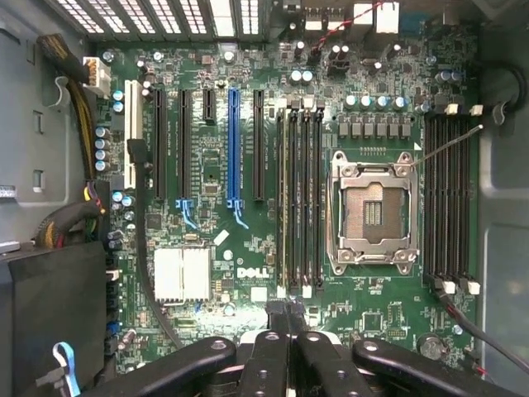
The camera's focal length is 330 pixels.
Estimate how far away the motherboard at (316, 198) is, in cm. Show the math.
True span ≈ 30.9 cm
Endpoints: (113, 202), (476, 195)
Span in the image = √((476 - 113)² + (202 - 195)²) = 363 px
Depth = focal length · true span / span in the image = 330 · 30.9 / 363 = 28.1 cm
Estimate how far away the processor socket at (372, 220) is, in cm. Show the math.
True span ≈ 8.4 cm
Endpoints: (372, 163), (372, 264)
Span in the image = 264 - 163 = 101 px
Depth = focal length · true span / span in the image = 330 · 8.4 / 101 = 27.4 cm
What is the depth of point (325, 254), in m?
0.275
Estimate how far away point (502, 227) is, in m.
0.253
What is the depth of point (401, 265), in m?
0.277
